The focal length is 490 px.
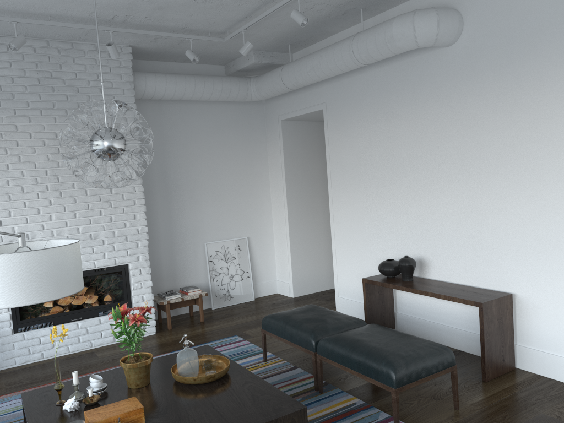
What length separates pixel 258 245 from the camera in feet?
22.7

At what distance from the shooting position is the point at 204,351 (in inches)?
146

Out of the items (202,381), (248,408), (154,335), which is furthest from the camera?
(154,335)

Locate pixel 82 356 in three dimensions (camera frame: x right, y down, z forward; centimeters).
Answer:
(-203, 148, 497)

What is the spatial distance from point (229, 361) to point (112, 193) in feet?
8.69

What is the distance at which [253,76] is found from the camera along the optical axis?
631 centimetres

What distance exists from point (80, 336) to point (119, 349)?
44 cm

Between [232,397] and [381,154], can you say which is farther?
[381,154]

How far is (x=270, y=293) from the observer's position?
7.02 meters

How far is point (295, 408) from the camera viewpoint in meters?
2.68

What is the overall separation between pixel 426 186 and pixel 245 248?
117 inches

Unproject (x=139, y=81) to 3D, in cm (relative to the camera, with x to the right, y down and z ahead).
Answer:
(-161, -146, 550)

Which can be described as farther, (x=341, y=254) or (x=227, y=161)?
(x=227, y=161)

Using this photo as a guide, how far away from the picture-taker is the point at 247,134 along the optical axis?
6.79 m

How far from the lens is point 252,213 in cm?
685

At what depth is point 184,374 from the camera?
315 cm

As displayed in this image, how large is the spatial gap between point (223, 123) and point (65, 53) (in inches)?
86.3

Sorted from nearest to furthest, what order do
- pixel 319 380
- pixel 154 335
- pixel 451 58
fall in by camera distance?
1. pixel 319 380
2. pixel 451 58
3. pixel 154 335

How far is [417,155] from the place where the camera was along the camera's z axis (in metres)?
4.64

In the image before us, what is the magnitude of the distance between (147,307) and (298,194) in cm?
389

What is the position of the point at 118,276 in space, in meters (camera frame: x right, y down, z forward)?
(-1.79, 0.71, 5.32)

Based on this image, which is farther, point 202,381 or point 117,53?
point 117,53

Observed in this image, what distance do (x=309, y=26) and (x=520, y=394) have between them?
12.8 ft
